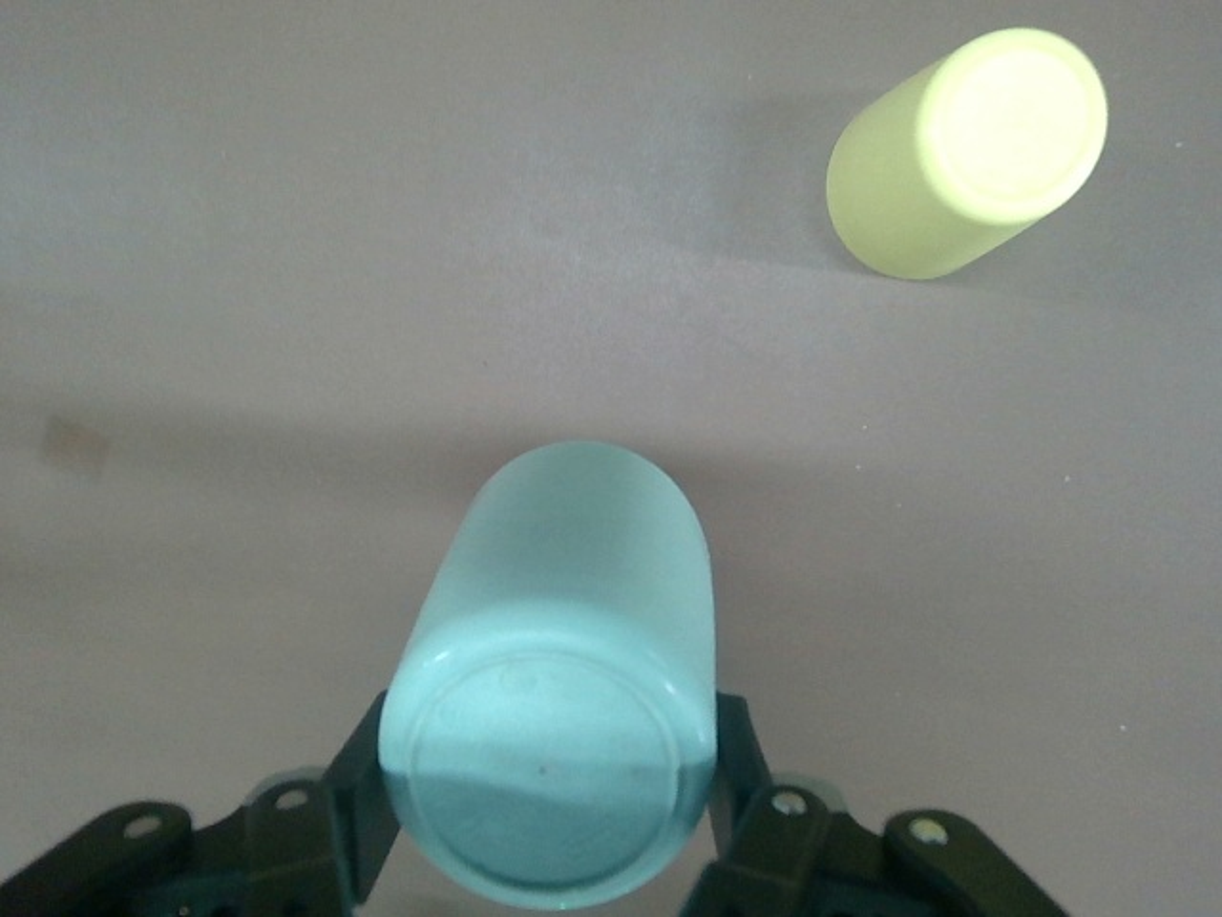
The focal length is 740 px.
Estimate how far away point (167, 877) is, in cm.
10.0
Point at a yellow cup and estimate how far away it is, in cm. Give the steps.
Location: (986, 138)
Edges: (840, 234), (1095, 72)
Span in the image = √((1095 - 840)² + (234 - 72)²) = 302 px
Physical span ≈ 9.8 cm
Depth = focal length × physical span / span in the image = 740 × 9.8 / 302 = 24.0 cm
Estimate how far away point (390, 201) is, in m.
0.31
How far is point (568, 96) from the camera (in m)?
0.30
